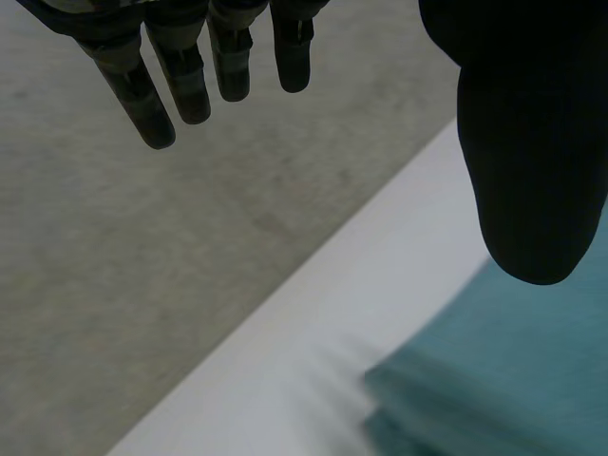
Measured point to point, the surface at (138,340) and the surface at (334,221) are 40.6 centimetres apart.
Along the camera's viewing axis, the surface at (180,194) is 62.6 centimetres out.
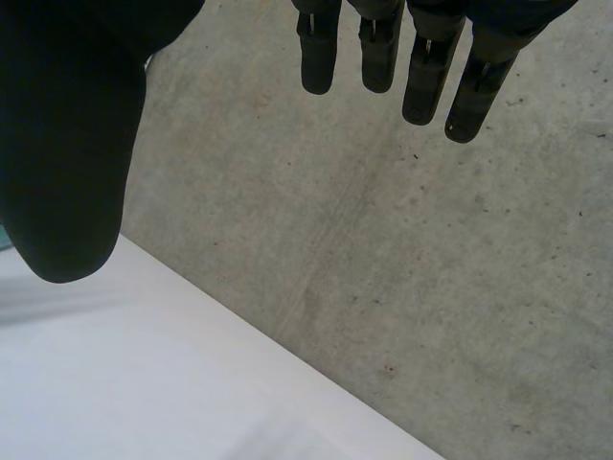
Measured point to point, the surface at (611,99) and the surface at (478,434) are 55.9 centimetres apart.
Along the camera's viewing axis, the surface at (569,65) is 58.6 centimetres out.
